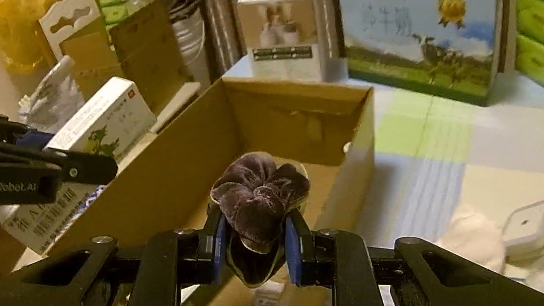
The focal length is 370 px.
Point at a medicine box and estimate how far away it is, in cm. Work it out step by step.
Pixel: (278, 21)
Opposite edges: (244, 39), (320, 28)
Size in pixels = √((320 − 244)² + (39 − 28)²) = 77 px
True size ≈ 13.7 cm
Distance from the camera = focal length × true size ÷ size in pixels = 370 × 13.7 ÷ 77 = 65.8 cm
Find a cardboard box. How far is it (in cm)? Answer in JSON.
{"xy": [422, 28], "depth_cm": 54.0}
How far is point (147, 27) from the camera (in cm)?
133.7
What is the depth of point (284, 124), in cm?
50.2
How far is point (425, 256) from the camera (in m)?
0.081
